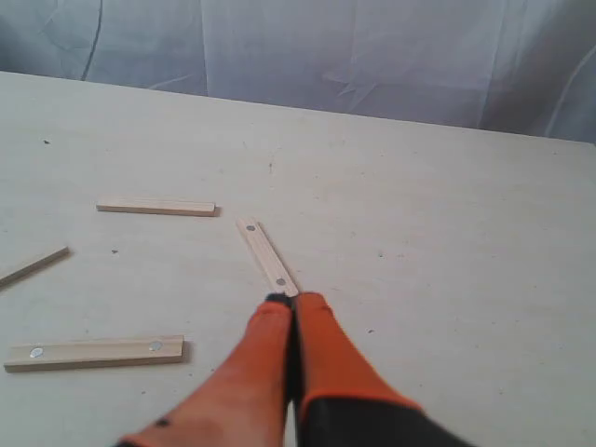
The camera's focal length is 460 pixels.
(1) With pixel x growing to the right, is the x of the slanted dotted stick at <267, 256> minus the x of the plain stick at <155, 208> positive or negative?
Solution: Positive
(2) A crop window is centered on the plain stick at <155, 208>. To re-center it on the slanted dotted stick at <267, 256>, which way should it slide, left or right?
Solution: Right
